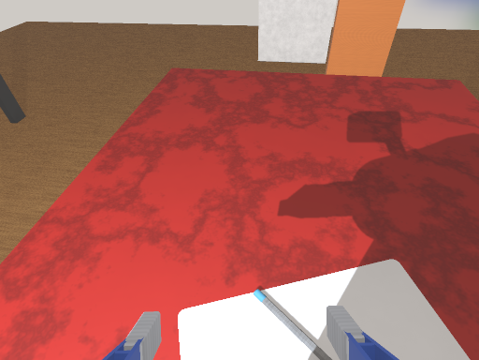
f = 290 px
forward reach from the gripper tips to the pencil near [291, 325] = 17.0cm.
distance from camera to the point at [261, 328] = 30.7cm.
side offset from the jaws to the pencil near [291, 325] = 5.3cm right.
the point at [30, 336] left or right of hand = Left.
